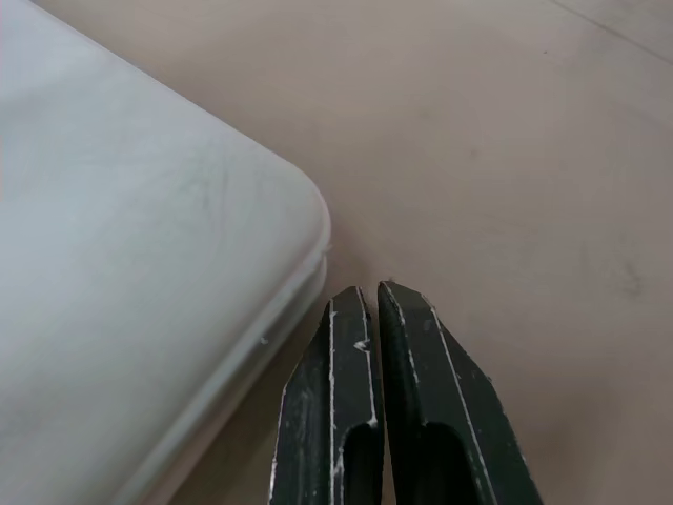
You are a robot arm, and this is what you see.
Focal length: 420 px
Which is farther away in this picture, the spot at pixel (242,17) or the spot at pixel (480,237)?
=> spot at pixel (242,17)
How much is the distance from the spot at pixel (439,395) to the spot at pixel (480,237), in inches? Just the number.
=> 2.5
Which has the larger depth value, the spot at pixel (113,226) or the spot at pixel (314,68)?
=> spot at pixel (314,68)
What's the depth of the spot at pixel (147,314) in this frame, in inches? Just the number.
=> 2.9
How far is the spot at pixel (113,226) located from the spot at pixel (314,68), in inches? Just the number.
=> 3.6
